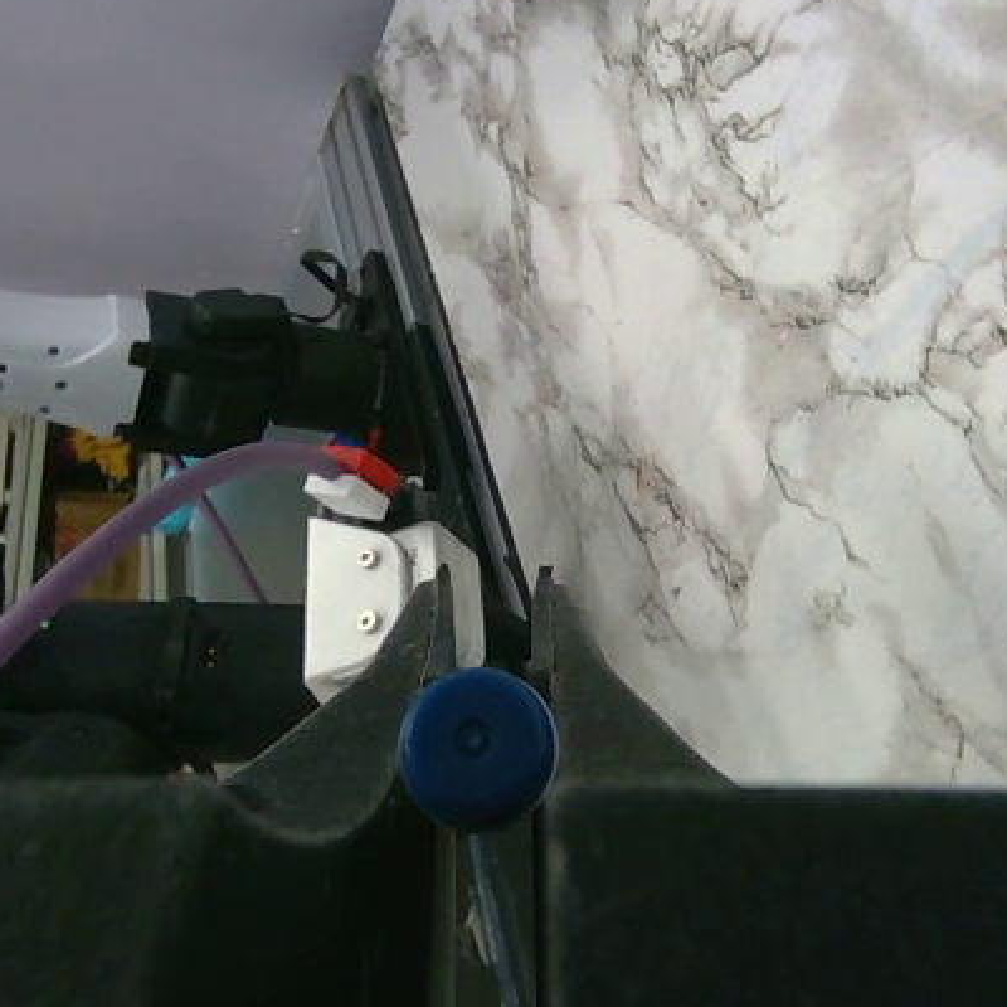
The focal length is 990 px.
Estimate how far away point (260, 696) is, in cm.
32.8
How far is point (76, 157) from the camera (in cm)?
74.3
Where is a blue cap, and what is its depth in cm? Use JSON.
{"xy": [479, 731], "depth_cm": 8.8}
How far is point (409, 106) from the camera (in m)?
0.63
